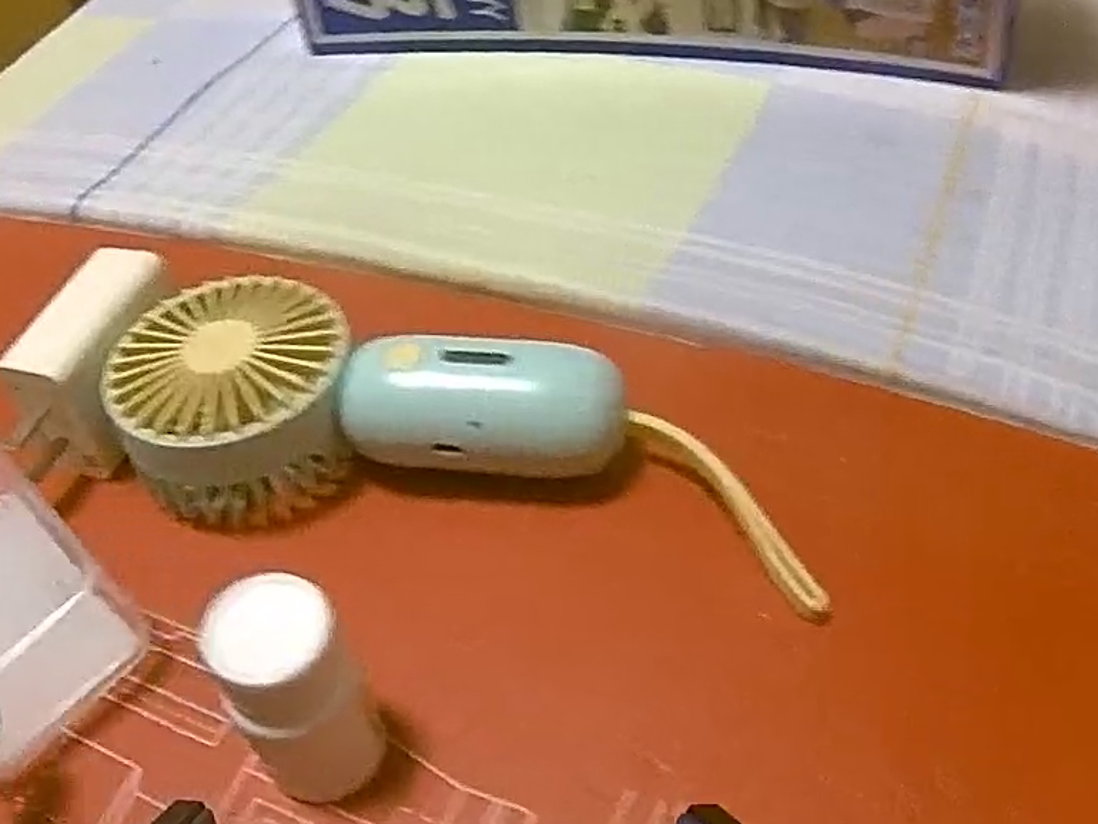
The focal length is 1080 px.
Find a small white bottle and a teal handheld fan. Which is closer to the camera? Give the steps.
Small white bottle: at (291, 689), depth: about 18.5 cm
Teal handheld fan: at (234, 397), depth: about 24.6 cm
Compare the depths: 18.5 < 24.6
Answer: small white bottle
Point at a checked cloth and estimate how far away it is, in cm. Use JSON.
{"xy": [591, 168], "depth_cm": 32.8}
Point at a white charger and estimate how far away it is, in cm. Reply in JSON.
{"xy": [77, 361], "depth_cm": 25.7}
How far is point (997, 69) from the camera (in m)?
0.32
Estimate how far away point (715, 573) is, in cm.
23.5
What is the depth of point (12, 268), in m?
0.36
